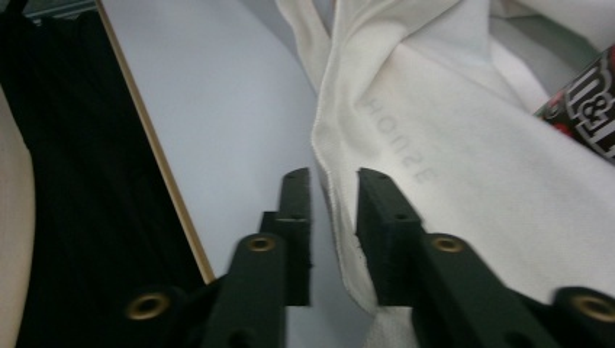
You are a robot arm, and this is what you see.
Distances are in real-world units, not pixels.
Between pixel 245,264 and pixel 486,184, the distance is 111 mm.
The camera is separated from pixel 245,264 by 62 mm.
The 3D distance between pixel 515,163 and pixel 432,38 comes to 94 mm.
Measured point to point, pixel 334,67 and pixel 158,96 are 93 mm apart.
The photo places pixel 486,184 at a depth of 130 mm.
